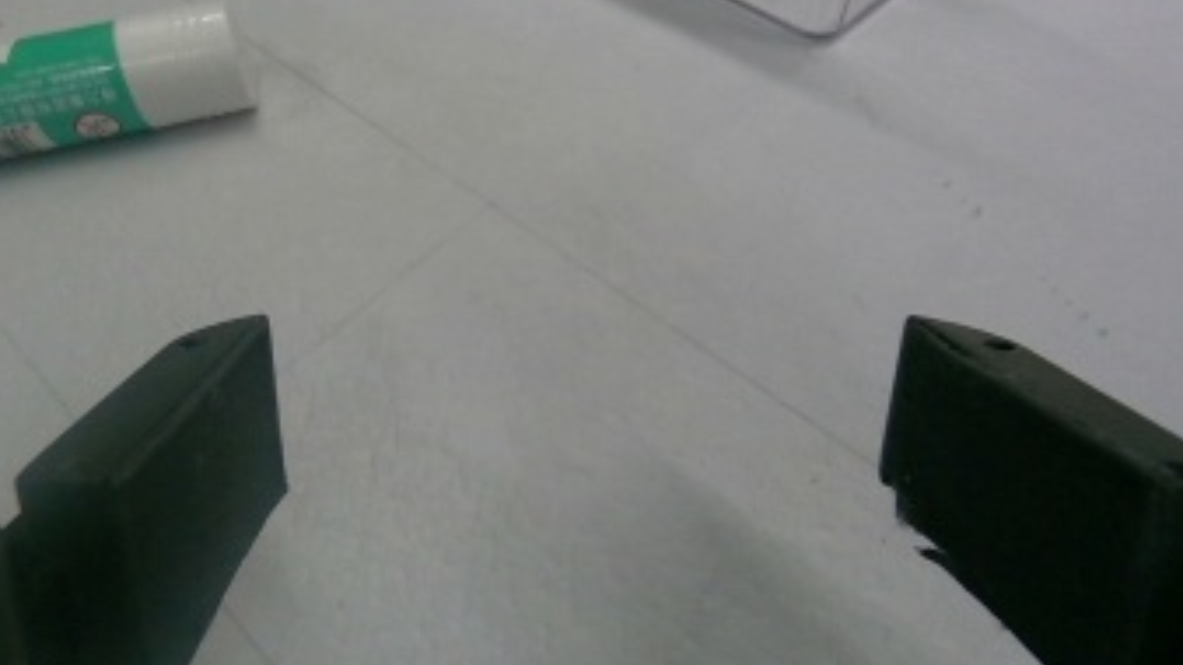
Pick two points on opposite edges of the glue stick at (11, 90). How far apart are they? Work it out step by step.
Real size ≈ 2.4 cm
Edges: (2, 45), (24, 154)
Size in pixels = √((24 - 2)² + (154 - 45)²) = 111 px
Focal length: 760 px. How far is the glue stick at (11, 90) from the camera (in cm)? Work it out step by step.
Depth = focal length × real size / size in pixels = 760 × 2.4 / 111 = 16.4 cm
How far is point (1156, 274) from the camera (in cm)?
15.7
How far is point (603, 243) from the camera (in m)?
0.165
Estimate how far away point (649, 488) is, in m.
0.133
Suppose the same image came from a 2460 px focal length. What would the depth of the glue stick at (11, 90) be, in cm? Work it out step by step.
Depth = focal length × real size / size in pixels = 2460 × 2.4 / 111 = 53.2 cm
